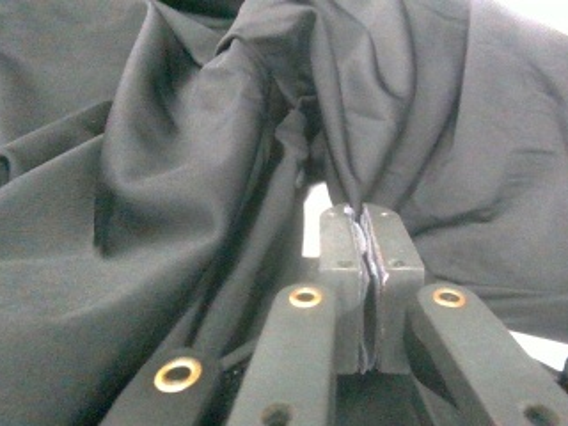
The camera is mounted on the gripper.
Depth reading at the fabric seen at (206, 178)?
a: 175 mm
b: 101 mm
b
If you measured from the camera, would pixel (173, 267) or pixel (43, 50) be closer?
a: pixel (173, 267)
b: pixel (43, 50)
a
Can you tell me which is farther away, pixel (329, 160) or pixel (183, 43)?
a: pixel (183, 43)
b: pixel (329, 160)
a
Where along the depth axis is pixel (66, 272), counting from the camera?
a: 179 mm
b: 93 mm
b
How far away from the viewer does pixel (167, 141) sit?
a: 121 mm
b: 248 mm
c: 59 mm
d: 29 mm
a
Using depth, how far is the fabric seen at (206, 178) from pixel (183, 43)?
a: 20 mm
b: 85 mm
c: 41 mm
b
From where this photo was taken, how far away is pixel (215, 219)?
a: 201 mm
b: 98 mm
b
